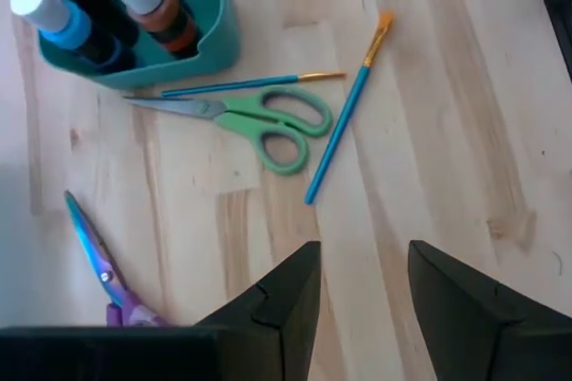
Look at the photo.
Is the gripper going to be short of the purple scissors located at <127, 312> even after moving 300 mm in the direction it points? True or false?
False

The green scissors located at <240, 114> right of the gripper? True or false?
False

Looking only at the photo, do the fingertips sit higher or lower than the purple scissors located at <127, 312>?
Higher

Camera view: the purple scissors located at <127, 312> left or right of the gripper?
Left

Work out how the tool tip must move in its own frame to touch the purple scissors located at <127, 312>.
Left by 182 mm / down by 134 mm / forward by 134 mm

